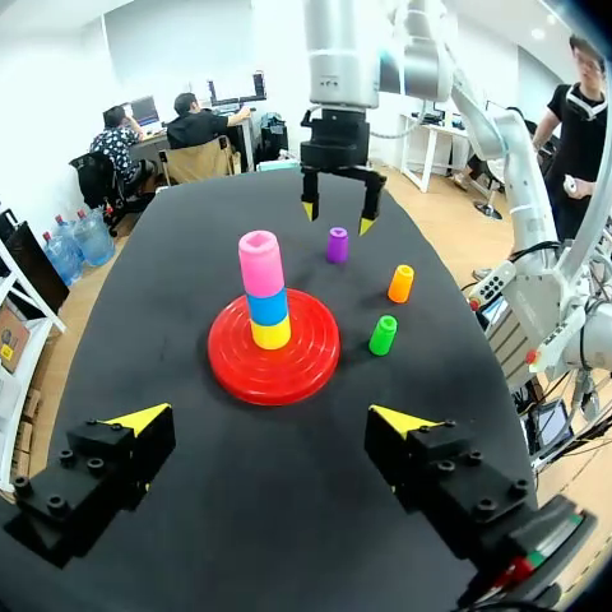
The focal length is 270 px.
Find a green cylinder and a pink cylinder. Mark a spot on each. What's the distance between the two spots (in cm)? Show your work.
Green cylinder: at (385, 330), depth: about 29.5 cm
Pink cylinder: at (260, 258), depth: about 23.4 cm
Gap in the image plane: about 16.0 cm
Depth gap = 29.5 - 23.4 = 6.1 cm
Straight-line distance = sqrt(gap in the image plane^2 + depth gap^2) = sqrt(16.0^2 + 6.1^2) = 17.1 cm
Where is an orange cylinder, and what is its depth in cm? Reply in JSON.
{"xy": [404, 274], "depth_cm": 34.5}
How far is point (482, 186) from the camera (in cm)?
211.0
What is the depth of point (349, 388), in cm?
30.4
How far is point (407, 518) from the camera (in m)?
0.190
